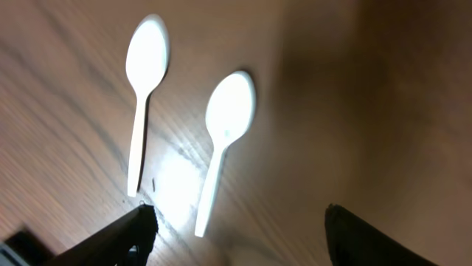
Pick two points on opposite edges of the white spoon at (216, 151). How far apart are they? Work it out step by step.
True span ≈ 14.1 cm
Edges: (198, 207), (243, 71)
Apparent span = sqrt((243 - 198)^2 + (207 - 71)^2) = 143 px
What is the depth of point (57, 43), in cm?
22.4
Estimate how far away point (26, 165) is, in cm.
25.2
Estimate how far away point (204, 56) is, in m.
0.22
